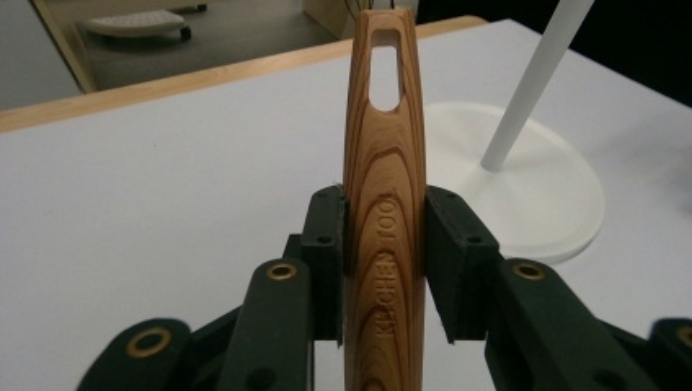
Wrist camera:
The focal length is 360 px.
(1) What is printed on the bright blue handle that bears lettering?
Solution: The handle is brown, not blue; it reads "KITCHEN TOOL".
(2) What's the camera depth reading for the surface at <275, 36> (cm)? Roughly is fine. Number only.
Solution: 180
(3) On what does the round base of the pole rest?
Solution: The round base rests on the white surface of the table.
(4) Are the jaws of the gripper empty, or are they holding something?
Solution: Holding something
(5) the depth at the wooden kitchen-tool handle located at <384, 202> (cm)? Roughly is fine. Number only.
Solution: 9
